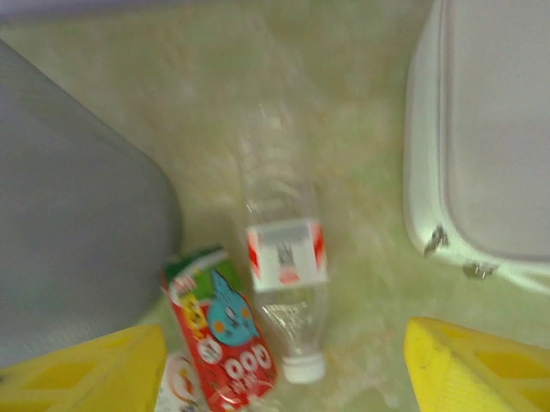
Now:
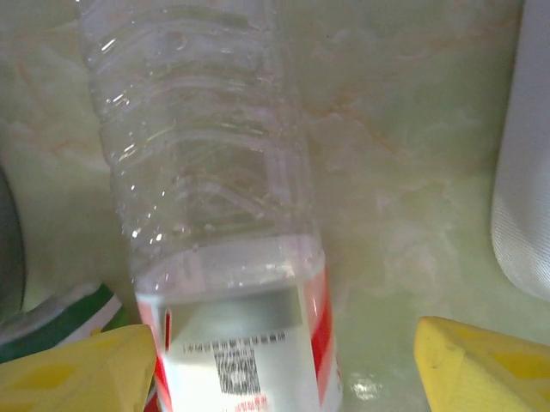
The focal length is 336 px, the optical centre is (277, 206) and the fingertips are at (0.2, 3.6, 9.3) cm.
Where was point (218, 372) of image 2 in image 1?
[278, 254]
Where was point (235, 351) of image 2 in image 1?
[284, 246]
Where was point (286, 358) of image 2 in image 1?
[304, 251]
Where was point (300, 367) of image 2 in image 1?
[309, 256]
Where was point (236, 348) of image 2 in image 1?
[285, 245]
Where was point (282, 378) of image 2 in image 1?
[302, 258]
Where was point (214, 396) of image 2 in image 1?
[276, 265]
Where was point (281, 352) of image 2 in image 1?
[302, 248]
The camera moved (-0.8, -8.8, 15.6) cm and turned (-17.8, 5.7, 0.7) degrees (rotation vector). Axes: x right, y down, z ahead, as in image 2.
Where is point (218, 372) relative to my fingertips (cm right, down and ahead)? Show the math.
In image 1: (278, 254)
Lens distortion: small
Without the rotation = (278, 254) rotated by (17.8, -5.7, -0.7) degrees = (244, 149)
Disparity in y = 149 - 372 = -223 px
Pixels from centre = 149 - 206 = -57 px
Depth = (focal length × move down - pixels from centre × move ahead) / disparity = (336 × (-8.8) - (-57) × 15.6) / (-223) = (-2956.8 - (-889.2)) / (-223) = -2067.6 / (-223) = 9.3 cm
Right of the camera = (x - centre x) × depth / focal length = (218 - 277) × 9.3 / 336 = -1.6 cm
Down from the camera = (y - centre y) × depth / focal length = (372 - 206) × 9.3 / 336 = 4.6 cm
From the fingertips = (right, down, depth) - fingertips = (-1.6, 4.6, 9.3) - (0.2, 3.6, 9.3) = (-1.8, 1.0, 0.0) cm
Between the fingers? yes
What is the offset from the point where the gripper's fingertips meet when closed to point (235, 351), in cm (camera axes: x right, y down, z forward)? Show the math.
In image 1: (284, 246)
Lens distortion: small
Without the rotation = (284, 246) rotated by (17.8, -5.7, -0.7) degrees = (250, 141)
Disparity in y = 141 - 351 = -210 px
Pixels from centre = 141 - 206 = -65 px
Depth = (focal length × move down - pixels from centre × move ahead) / disparity = (336 × (-8.8) - (-65) × 15.6) / (-210) = (-2956.8 - (-1014)) / (-210) = -1942.8 / (-210) = 9.3 cm
Right of the camera = (x - centre x) × depth / focal length = (235 - 277) × 9.3 / 336 = -1.2 cm
Down from the camera = (y - centre y) × depth / focal length = (351 - 206) × 9.3 / 336 = 4.0 cm
From the fingertips = (right, down, depth) - fingertips = (-1.2, 4.0, 9.3) - (0.2, 3.6, 9.3) = (-1.4, 0.4, 0.0) cm
Between the fingers? yes
